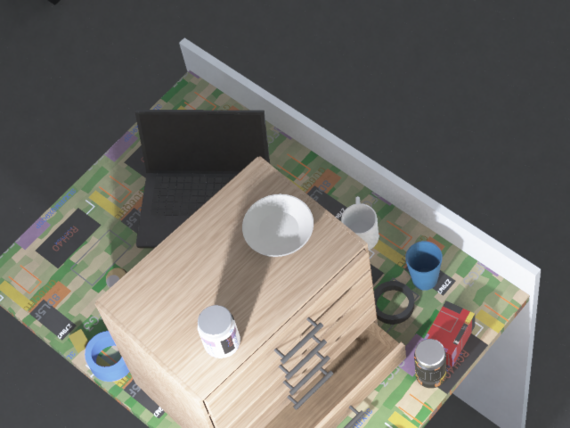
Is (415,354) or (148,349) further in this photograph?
(415,354)

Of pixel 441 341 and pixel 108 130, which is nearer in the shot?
pixel 441 341

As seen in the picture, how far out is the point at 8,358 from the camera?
430.7 cm

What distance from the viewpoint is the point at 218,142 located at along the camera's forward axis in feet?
11.101

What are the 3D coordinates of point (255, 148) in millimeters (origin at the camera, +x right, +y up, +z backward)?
(-73, 160, -3383)

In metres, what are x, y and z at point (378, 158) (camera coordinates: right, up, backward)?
(0.307, 0.182, -4.525)

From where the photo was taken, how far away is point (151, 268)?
2874 mm

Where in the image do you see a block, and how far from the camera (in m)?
[78,341], 3.235 m

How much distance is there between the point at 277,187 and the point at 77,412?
1539mm

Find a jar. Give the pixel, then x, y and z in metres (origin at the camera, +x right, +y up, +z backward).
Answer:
[218, 331], at (-0.128, -0.226, -2.671)

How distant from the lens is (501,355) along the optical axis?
3.597m

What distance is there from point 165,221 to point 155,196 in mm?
78

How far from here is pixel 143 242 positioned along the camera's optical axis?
11.076 ft

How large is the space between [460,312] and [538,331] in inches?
43.21

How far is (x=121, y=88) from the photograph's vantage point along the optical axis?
15.694 ft

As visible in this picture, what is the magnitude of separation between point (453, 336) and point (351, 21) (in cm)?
196.4

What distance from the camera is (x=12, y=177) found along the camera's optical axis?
4.647 m

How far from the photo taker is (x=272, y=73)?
4.744 m

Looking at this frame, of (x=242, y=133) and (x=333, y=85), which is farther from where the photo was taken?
(x=333, y=85)
